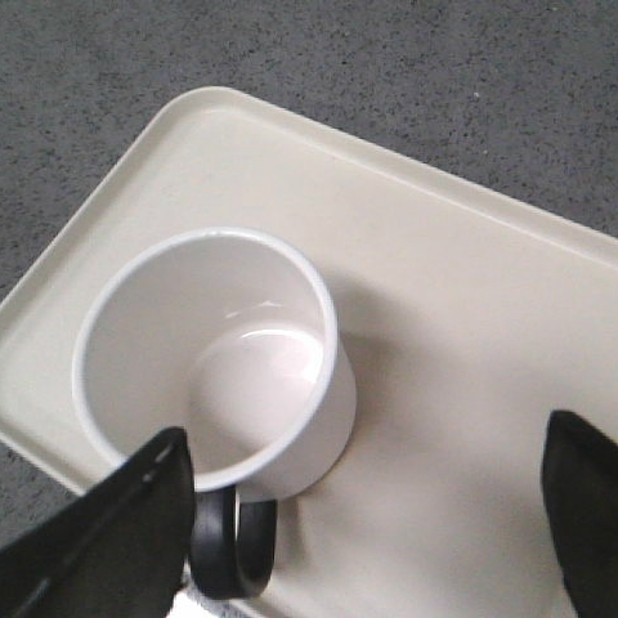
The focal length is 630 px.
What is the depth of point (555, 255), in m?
0.313
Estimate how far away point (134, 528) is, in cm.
8.7
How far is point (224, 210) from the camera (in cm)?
35.0
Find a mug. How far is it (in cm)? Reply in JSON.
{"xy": [209, 337], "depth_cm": 30.5}
